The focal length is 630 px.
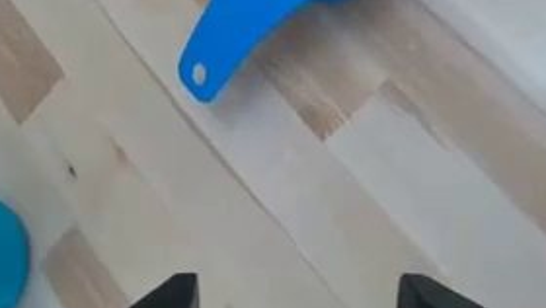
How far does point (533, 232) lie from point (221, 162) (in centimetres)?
15.4

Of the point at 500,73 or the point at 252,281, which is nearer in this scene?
the point at 500,73

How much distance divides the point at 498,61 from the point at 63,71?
247 mm

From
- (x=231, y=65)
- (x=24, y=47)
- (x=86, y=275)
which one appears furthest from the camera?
(x=24, y=47)

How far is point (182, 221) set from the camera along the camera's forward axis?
33.8 cm

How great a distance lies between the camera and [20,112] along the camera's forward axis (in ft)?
1.286

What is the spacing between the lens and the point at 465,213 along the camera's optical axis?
0.285 m

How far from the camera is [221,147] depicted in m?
0.335

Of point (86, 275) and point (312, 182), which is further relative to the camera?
point (86, 275)

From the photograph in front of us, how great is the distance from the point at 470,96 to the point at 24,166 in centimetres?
26.3

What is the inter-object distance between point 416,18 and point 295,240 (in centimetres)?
12.1

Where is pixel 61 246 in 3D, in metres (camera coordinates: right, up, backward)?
(-0.126, -0.055, -0.367)

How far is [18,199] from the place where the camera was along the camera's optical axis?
38.4 cm

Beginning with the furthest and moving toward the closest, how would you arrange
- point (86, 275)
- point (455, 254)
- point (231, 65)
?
point (86, 275) → point (231, 65) → point (455, 254)

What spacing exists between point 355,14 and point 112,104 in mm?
148

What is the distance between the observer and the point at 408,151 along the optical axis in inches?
11.74

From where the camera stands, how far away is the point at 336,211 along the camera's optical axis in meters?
0.307

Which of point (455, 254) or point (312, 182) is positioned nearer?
point (455, 254)

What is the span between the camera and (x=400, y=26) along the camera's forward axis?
30.7 cm

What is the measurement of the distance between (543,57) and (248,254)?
0.164m

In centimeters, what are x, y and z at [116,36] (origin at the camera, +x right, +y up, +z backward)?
(-9.2, 6.8, -37.0)

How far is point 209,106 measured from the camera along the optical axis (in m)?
0.341

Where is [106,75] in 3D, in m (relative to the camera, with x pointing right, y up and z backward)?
(-0.098, 0.046, -0.369)
